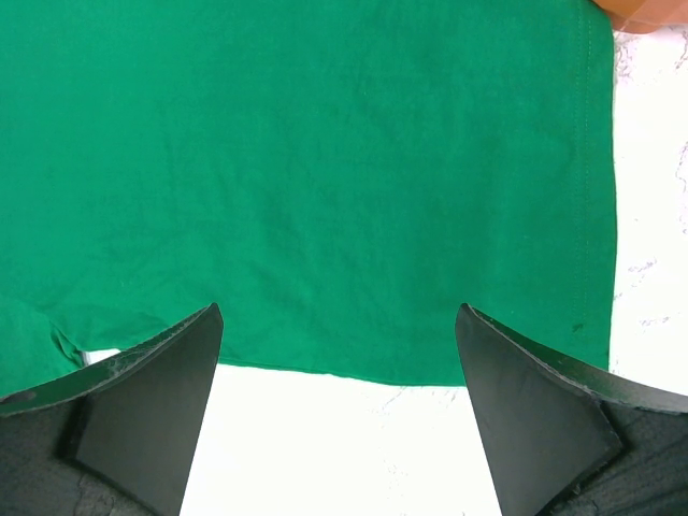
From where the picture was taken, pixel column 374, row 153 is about 28.0 centimeters away.
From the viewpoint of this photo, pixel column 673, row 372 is 24.9 centimeters away.
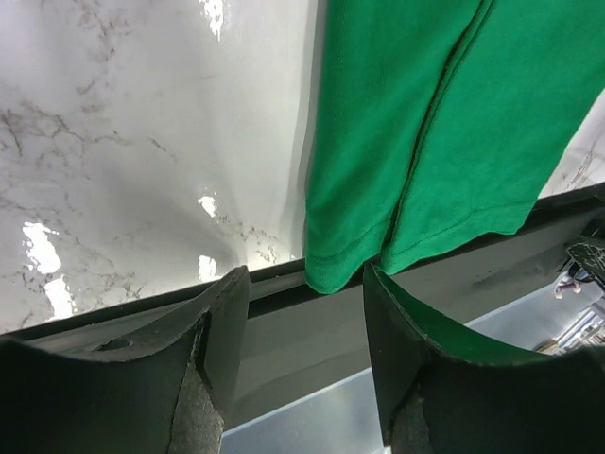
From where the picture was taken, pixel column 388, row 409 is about 10.1 centimeters away.
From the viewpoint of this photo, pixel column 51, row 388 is 4.0 centimeters away.
